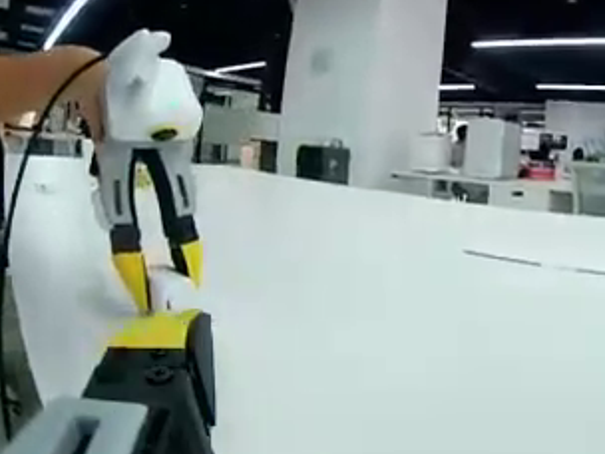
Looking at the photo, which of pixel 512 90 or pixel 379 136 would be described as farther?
pixel 512 90

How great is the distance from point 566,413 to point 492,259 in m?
0.396

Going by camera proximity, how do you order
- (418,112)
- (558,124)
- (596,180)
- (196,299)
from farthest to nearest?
1. (558,124)
2. (418,112)
3. (596,180)
4. (196,299)

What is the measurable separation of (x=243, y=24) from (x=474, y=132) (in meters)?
3.647

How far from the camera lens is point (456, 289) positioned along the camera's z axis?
43.7 cm

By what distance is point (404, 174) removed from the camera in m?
2.999

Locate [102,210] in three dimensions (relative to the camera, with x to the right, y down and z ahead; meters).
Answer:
(-0.164, -0.005, 0.312)

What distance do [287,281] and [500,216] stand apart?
0.752 metres

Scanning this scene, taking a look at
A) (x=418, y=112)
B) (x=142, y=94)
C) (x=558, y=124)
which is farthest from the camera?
(x=558, y=124)

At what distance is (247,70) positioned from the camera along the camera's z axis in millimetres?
5431

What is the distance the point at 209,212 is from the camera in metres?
0.853

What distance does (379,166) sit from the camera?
3.279 meters

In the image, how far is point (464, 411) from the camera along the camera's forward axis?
218 millimetres

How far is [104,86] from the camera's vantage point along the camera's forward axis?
0.977 ft

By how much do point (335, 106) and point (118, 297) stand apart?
3.222 metres

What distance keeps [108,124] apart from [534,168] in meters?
3.197

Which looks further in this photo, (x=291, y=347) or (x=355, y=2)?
(x=355, y=2)

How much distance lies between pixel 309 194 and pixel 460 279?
2.697ft

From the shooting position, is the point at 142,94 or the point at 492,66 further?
the point at 492,66

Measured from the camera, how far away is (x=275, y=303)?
398mm

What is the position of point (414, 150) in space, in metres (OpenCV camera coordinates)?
(0.838, -0.572, 3.014)

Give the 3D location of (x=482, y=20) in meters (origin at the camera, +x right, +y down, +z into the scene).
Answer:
(2.011, -2.398, 4.113)

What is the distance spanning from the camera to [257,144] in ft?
13.945
